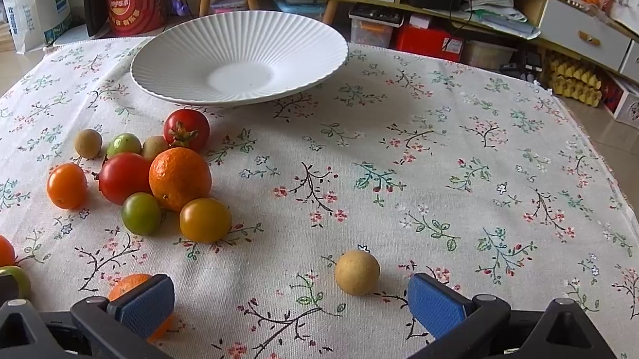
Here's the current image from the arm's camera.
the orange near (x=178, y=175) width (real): 0.040 meters
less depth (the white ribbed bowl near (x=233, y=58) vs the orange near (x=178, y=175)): The orange
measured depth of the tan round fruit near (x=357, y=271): 0.192 meters
